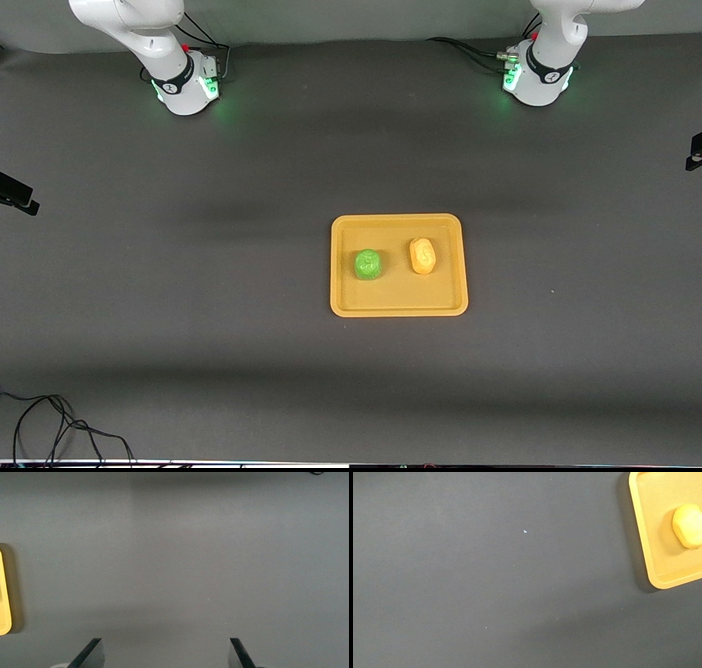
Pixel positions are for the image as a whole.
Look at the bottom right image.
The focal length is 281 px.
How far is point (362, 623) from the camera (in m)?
0.630
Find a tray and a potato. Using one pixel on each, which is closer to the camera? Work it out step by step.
Tray: at (664, 572), depth ≈ 61.2 cm
Potato: at (690, 526), depth ≈ 53.5 cm
Comparison: 53.5 < 61.2
Answer: potato
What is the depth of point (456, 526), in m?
0.587
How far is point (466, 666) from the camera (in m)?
0.659
